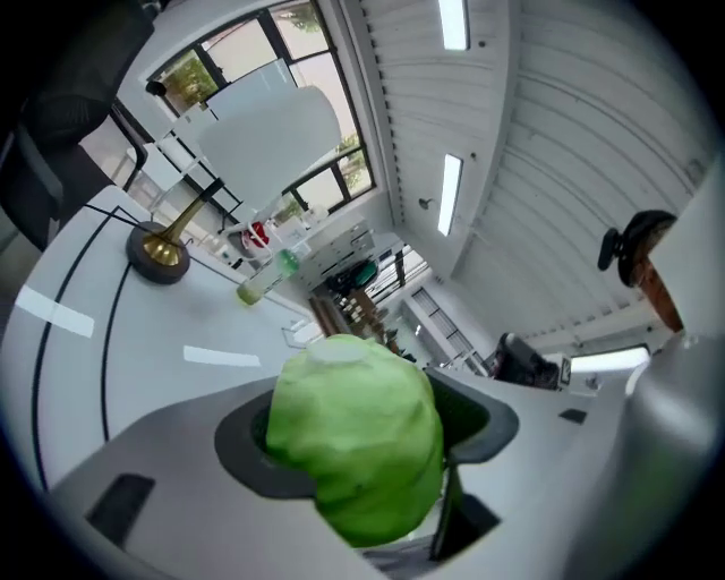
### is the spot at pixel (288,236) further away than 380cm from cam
no

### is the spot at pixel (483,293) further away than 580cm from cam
no

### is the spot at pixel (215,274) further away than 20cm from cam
yes

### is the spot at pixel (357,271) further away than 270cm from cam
yes

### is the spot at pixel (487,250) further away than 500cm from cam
no

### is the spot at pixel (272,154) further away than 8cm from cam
yes

